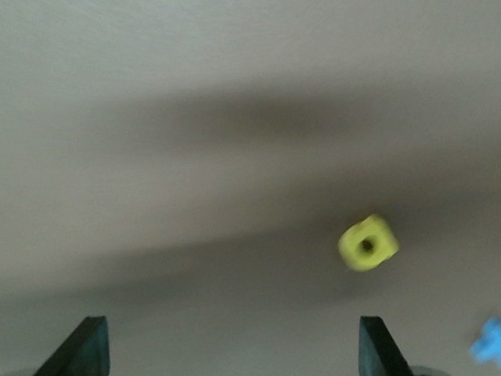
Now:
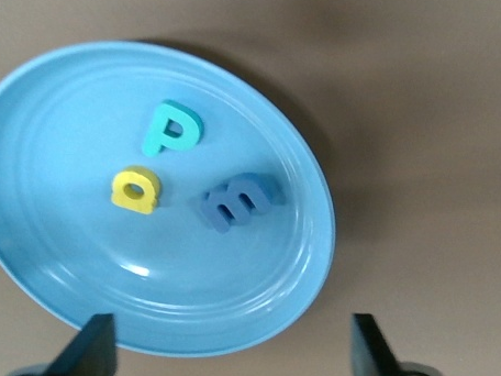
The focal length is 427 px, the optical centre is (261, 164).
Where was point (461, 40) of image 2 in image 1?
out of view
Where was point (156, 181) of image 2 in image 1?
out of view
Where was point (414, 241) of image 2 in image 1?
out of view
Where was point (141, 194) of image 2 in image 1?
out of view
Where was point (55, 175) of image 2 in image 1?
out of view
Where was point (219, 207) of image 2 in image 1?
out of view
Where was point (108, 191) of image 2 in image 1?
out of view
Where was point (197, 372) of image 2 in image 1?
out of view
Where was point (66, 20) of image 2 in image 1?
out of view
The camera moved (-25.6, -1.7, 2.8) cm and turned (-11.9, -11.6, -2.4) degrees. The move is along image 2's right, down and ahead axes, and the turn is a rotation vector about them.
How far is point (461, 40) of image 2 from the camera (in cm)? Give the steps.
In image 1: out of view, so can't triangulate
Estimated depth ≈ 19.1 cm
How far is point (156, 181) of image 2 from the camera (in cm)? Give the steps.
In image 1: out of view, so can't triangulate
Estimated depth ≈ 23.3 cm
